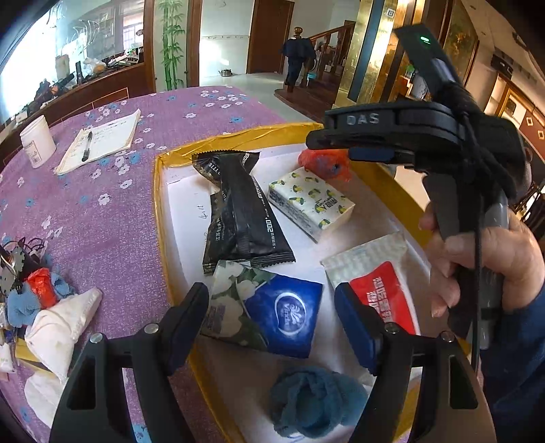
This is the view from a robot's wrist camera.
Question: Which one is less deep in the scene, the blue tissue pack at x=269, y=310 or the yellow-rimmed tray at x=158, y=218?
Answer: blue tissue pack

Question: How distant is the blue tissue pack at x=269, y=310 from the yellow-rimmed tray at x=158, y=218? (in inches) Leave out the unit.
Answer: 4.4

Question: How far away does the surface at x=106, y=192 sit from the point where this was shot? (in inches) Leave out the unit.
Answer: 8.3

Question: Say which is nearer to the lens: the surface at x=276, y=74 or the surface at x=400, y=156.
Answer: surface at x=400, y=156

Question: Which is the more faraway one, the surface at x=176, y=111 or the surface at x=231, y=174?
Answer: surface at x=176, y=111

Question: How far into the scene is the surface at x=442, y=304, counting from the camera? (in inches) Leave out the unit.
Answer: 4.1

